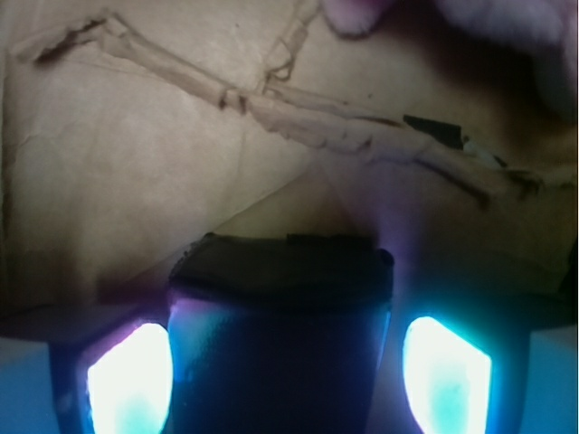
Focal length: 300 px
Question: In this photo, does the point at column 130, row 195 lie less than 38 millimeters from the point the shot was taken from? Return JSON.
Answer: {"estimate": false}

Question: How far away from the viewer does the point at column 55, row 174 sit? [millimetres] Return JSON.
Answer: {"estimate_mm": 70}

Question: depth from camera for the point at column 282, row 105
[millimetres] Return JSON.
Answer: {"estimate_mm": 65}

Question: distance from the point at column 282, row 105 to the point at column 129, row 31? [millimetres] Return JSON.
Answer: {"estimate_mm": 38}

Question: How far is the point at column 555, row 185 to the point at column 130, row 195? [millimetres] Return JSON.
Answer: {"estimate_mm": 101}

